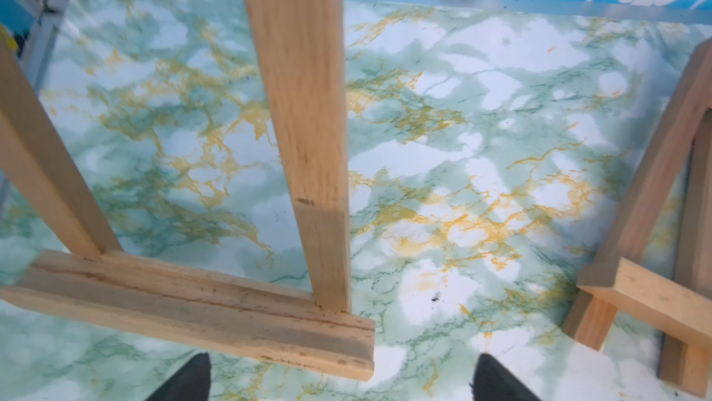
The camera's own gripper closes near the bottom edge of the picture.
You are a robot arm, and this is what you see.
Query: The wooden easel near (102, 286) — left of the gripper or not?
Result: yes
Query: Distance of the wooden easel near (102, 286) from the lens?
Result: 14.8 cm
